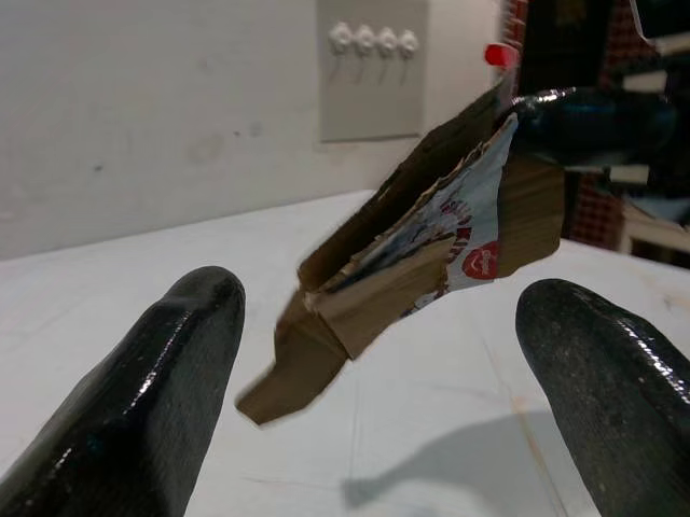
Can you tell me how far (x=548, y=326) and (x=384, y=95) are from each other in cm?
96.1

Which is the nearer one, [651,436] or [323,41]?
[651,436]

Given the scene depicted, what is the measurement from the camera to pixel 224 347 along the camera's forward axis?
8.9 centimetres

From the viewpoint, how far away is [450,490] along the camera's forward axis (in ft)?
0.779

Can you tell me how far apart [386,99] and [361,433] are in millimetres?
845

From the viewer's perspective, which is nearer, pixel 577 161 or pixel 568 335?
pixel 568 335

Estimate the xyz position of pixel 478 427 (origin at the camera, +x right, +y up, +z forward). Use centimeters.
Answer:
(8.2, -10.7, 28.0)

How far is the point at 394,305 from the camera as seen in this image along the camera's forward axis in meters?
0.192

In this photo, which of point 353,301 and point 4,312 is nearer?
point 353,301

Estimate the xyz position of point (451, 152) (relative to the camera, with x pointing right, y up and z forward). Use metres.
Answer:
(0.037, 0.039, 0.160)

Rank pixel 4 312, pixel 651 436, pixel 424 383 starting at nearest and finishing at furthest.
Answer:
pixel 651 436
pixel 424 383
pixel 4 312

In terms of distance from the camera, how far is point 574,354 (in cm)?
8.0

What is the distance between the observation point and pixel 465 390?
0.312m

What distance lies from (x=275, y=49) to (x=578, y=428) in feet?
2.980

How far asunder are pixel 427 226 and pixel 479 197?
0.025 meters

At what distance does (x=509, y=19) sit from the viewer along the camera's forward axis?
3.602 feet

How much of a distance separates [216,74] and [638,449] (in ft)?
3.006

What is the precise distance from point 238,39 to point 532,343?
35.46 inches

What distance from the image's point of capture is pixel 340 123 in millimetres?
932

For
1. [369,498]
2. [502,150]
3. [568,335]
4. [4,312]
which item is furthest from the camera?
[4,312]

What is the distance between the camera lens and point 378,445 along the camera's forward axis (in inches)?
10.63

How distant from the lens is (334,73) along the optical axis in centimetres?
89.8

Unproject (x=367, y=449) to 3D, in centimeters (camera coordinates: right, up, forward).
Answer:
(1.1, -11.6, 26.8)
